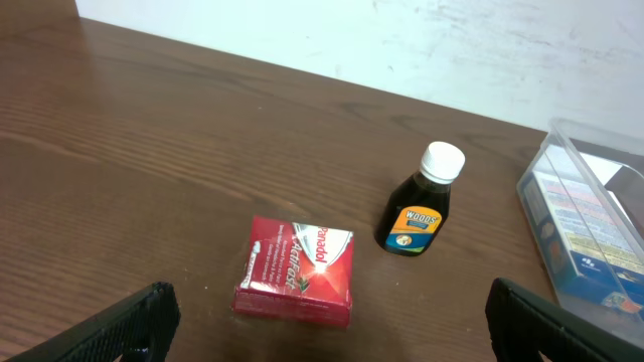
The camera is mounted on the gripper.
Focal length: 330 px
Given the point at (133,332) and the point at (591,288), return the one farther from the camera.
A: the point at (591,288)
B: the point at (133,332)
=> A
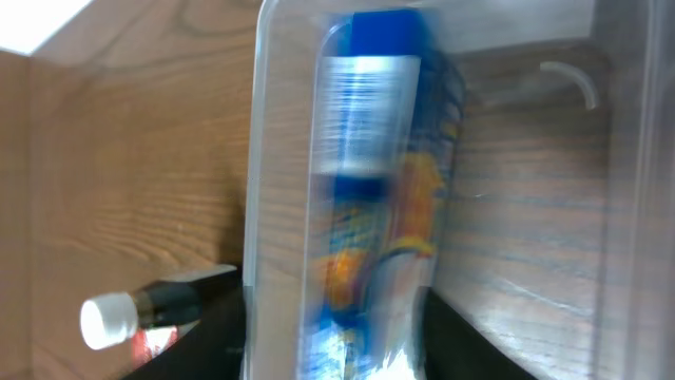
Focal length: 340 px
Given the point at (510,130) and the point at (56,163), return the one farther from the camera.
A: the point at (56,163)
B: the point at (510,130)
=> A
